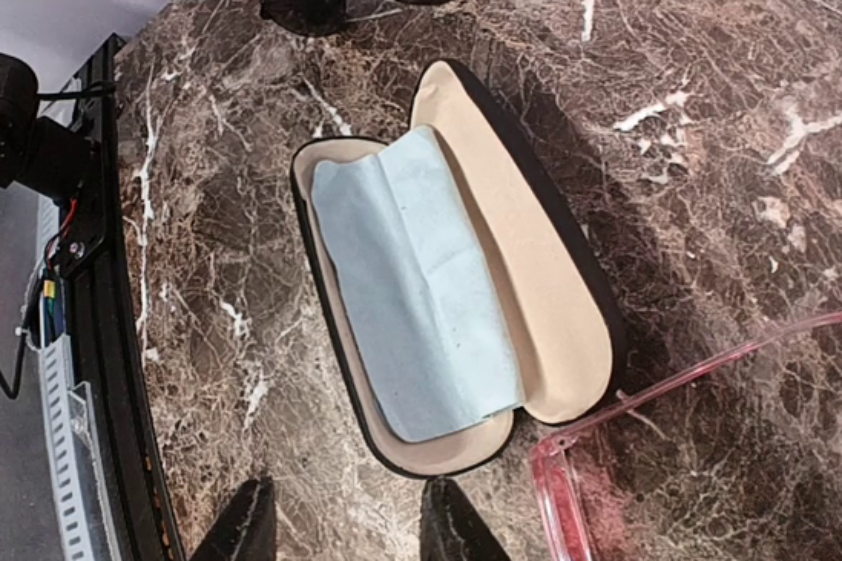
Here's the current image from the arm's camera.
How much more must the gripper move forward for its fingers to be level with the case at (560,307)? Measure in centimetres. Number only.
7.9
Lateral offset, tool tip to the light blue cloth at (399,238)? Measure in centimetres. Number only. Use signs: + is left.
-2.2
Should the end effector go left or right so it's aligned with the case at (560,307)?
right
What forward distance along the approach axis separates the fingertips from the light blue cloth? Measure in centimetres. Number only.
14.9
